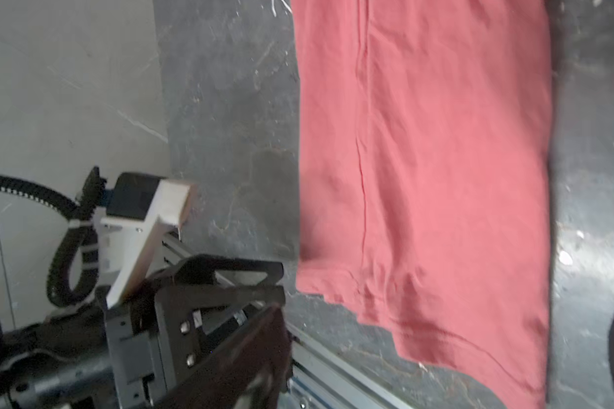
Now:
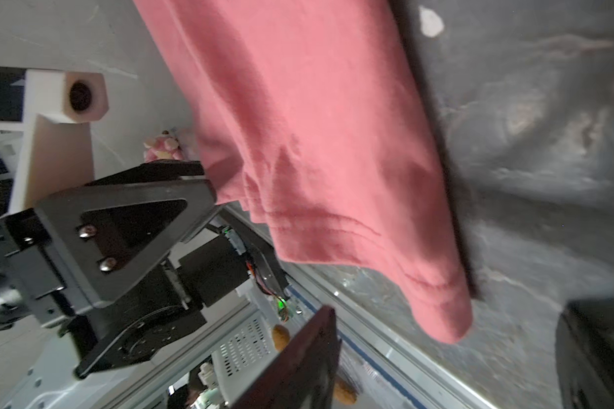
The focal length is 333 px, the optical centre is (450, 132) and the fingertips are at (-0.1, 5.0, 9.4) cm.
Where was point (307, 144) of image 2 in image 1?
[434, 279]
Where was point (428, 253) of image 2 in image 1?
[536, 369]
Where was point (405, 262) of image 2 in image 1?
[516, 372]
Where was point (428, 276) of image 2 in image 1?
[532, 383]
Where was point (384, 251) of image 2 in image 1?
[484, 362]
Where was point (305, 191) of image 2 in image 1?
[423, 309]
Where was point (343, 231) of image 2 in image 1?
[447, 343]
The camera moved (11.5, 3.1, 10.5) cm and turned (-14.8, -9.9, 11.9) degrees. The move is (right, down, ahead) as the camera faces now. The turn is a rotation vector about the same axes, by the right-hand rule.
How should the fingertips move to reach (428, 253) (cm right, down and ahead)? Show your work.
Match in image 1: (536, 369)
Lens distortion: small
Corrected for the turn = (536, 369) rotated by (14.8, 9.9, -11.9) degrees = (622, 243)
Parallax in x = 622 - 428 = 194 px
Pixels from centre = 622 - 450 = 172 px
Depth = (focal length × move right - pixels from centre × move ahead) / parallax = (333 × 11.5 - 172 × 10.5) / 194 = (3829.5 - 1806) / 194 = 2023.5 / 194 = 10.4 cm
Right of the camera ≈ -0.7 cm
Down from the camera ≈ 3.5 cm
From the fingertips = (right, down, depth) - fingertips = (-0.7, 3.5, 10.4) - (-0.1, 5.0, 9.4) = (-0.6, -1.5, 1.0) cm
Between the fingers? no
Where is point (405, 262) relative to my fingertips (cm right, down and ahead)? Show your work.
Match in image 1: (516, 372)
Lens distortion: small
Corrected for the turn = (516, 372) rotated by (14.8, 9.9, -11.9) degrees = (602, 248)
Parallax in x = 602 - 405 = 197 px
Pixels from centre = 602 - 450 = 152 px
Depth = (focal length × move right - pixels from centre × move ahead) / parallax = (333 × 11.5 - 152 × 10.5) / 197 = (3829.5 - 1596) / 197 = 2233.5 / 197 = 11.3 cm
Right of the camera ≈ -1.5 cm
Down from the camera ≈ 4.1 cm
From the fingertips = (right, down, depth) - fingertips = (-1.5, 4.1, 11.3) - (-0.1, 5.0, 9.4) = (-1.4, -0.9, 1.9) cm
Between the fingers? no
